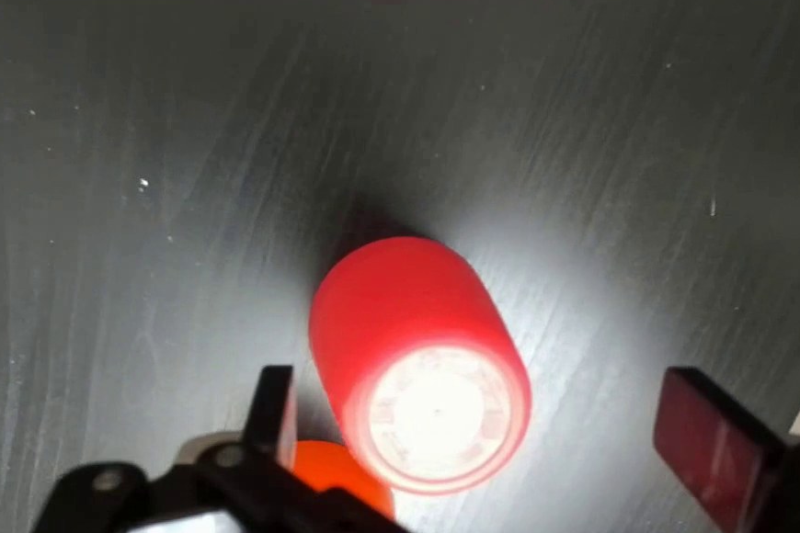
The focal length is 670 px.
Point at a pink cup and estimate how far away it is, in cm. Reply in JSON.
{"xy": [411, 303], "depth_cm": 20.3}
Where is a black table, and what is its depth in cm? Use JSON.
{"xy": [30, 266], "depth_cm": 25.8}
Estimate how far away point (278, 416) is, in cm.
13.0
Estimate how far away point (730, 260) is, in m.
0.277
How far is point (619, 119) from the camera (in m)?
0.258
